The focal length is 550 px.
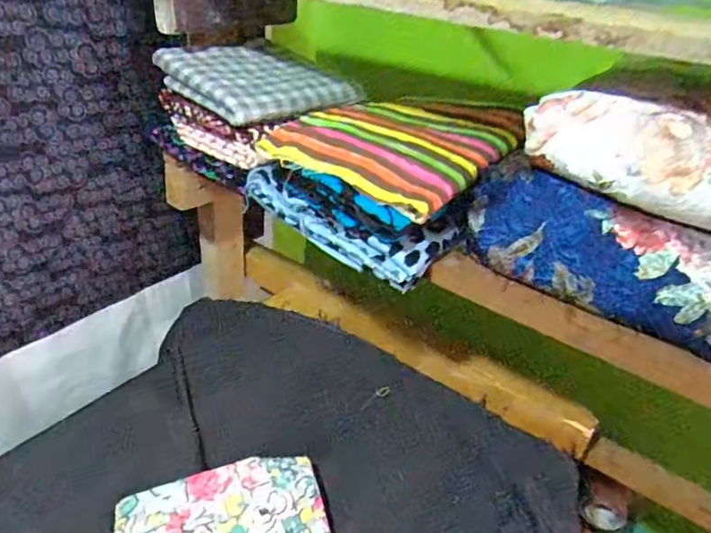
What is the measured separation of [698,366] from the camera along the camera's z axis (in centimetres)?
41.7

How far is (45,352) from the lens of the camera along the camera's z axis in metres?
0.738

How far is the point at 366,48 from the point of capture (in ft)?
2.979

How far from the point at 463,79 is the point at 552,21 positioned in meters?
0.445

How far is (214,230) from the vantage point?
31.42 inches

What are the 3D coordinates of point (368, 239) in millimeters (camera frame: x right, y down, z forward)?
(11, -25, 496)

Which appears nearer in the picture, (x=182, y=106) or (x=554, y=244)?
(x=554, y=244)

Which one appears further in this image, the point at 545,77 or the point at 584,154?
the point at 545,77

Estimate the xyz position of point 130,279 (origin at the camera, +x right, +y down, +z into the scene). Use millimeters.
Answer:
(-334, 19, 792)

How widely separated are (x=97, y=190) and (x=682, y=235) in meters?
0.642

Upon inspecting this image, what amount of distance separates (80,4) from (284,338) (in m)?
0.465

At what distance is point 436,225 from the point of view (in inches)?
20.35

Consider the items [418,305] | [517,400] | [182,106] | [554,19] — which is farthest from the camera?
[418,305]

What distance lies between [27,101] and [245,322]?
37.0 centimetres

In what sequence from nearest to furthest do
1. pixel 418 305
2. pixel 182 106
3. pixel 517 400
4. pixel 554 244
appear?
pixel 554 244, pixel 182 106, pixel 517 400, pixel 418 305

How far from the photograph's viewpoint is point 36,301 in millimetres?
680

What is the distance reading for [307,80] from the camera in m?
0.623

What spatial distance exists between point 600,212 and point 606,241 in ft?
0.078

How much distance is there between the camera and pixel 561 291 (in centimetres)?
46.2

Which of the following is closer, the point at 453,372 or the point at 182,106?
the point at 182,106

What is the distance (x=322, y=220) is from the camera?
515 millimetres

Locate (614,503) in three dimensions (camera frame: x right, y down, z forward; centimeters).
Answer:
(33.9, 31.1, 74.5)

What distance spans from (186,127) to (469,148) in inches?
12.59
